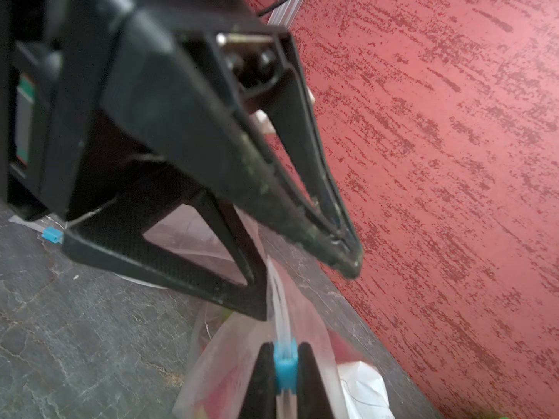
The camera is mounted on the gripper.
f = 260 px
Does the camera see the point at column 136, row 239 from a shorter distance than the point at column 303, row 24? Write 1 for yes and 0 for no.

1

Does the camera see the point at column 339, row 75 from a shorter distance than the point at column 473, row 126? Write 1 for yes and 0 for no.

0

Report the depth value at the point at column 486, row 399. [millimetres] Number only.

392

Let me know the depth of the point at column 414, row 94. [millimetres] Number only.

435

Along the viewing direction, how far away is the point at column 517, row 33, in millimetres? Number only.

350

Quick check: how far is the point at column 486, row 399 from the point at column 303, row 24, in millimetres? Number only.

727

Determine the distance from the point at column 339, row 75 to the point at column 136, row 239. [millimetres] Number only.

525

